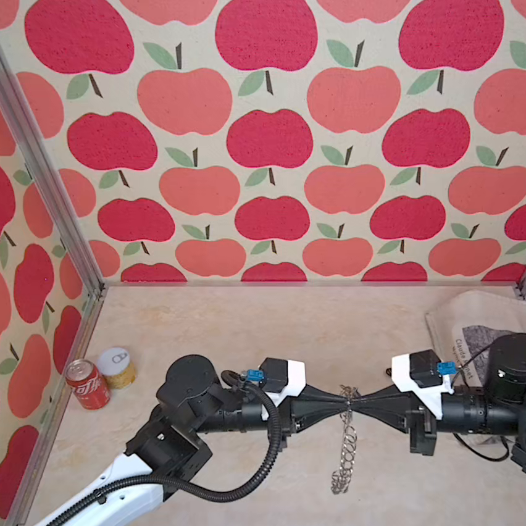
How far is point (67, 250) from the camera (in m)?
1.162
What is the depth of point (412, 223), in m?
1.141
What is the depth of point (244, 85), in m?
0.906
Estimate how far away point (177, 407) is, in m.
0.494
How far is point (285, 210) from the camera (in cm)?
111.4
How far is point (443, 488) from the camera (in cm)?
88.3
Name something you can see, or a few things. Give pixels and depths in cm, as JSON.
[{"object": "yellow can white lid", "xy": [115, 363], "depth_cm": 101.2}, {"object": "red soda can", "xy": [91, 388], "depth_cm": 93.1}]
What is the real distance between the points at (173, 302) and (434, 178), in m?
0.723
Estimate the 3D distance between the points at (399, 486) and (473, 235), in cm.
66.7
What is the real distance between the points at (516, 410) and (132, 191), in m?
0.937
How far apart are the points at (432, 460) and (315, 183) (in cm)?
66.6
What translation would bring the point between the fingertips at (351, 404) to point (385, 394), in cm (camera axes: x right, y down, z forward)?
3.7, -1.6, -2.7
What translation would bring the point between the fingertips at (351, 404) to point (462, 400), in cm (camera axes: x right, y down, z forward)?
12.0, -1.4, -5.4
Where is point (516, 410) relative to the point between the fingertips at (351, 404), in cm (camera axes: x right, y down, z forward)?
17.5, -0.4, -7.0
